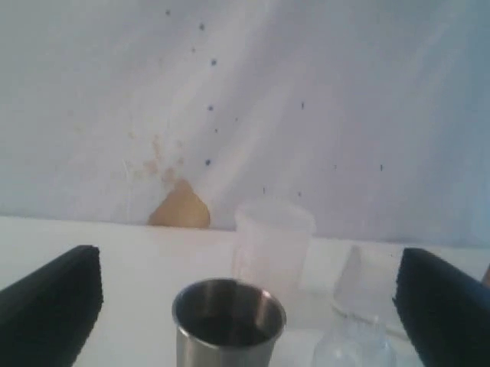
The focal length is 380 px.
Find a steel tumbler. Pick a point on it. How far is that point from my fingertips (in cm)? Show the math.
Where the fingertips would meet: at (248, 266), depth ≈ 12.0 cm
Steel tumbler: at (228, 325), depth ≈ 32.6 cm
Ahead = object depth - fingertip depth = 32.6 - 12.0 = 20.6 cm
Right of the fingertips ≈ -1.5 cm
Down from the fingertips ≈ 10.5 cm
Distance = √(ahead² + right² + down²) = √(20.6² + (-1.5)² + 10.5²) = 23.2 cm
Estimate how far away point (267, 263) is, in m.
0.452
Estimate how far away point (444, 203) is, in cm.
78.2
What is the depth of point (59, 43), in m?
0.556
